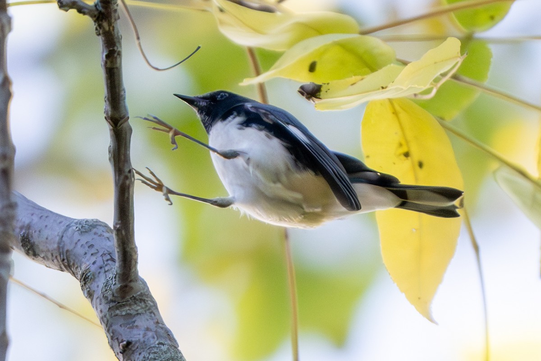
[request] Estimate the distance that separates the leaf located at (x=414, y=165) and the black and white bird located at (x=294, y=168). (Unit: cm)
[reply] Best guess: 4.7cm.
[request] Before I do anything, I need to know how wide the leaf located at (x=414, y=165) is. (Unit: cm)
[reply] I'd say 3.3cm.
[request] The leaf located at (x=414, y=165) length? (Unit: cm)
[reply] Around 8.1cm long.
[request] Give the depth of the leaf located at (x=414, y=165) relative to the camera. (Unit: cm)
[reply] I'd estimate 30.4cm.
[request] What length does the black and white bird located at (x=294, y=168) have? (Unit: cm)
[reply] It comes to about 12.8cm.
